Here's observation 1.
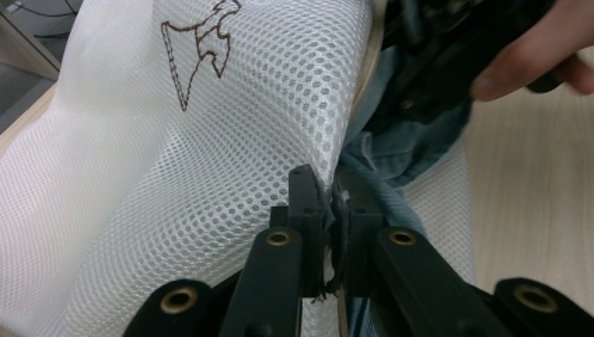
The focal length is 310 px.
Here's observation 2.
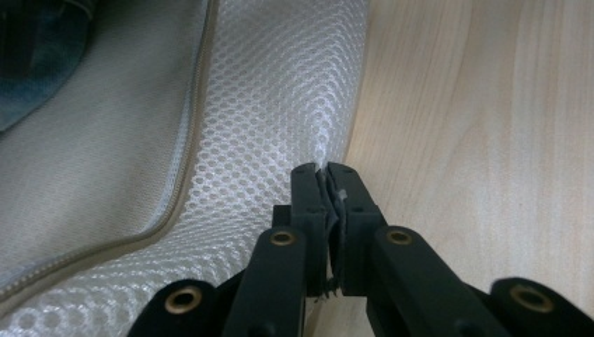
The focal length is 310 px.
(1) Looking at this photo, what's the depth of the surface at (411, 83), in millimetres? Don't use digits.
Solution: one hundred thirty-one millimetres
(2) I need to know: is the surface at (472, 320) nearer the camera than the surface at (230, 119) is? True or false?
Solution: true
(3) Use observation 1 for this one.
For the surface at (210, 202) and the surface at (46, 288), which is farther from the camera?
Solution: the surface at (46, 288)
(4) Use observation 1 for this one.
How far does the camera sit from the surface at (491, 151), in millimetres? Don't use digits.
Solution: two hundred fifty-five millimetres
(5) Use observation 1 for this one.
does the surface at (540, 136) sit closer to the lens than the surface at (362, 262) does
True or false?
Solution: false
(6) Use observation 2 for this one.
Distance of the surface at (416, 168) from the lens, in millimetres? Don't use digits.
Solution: one hundred nineteen millimetres
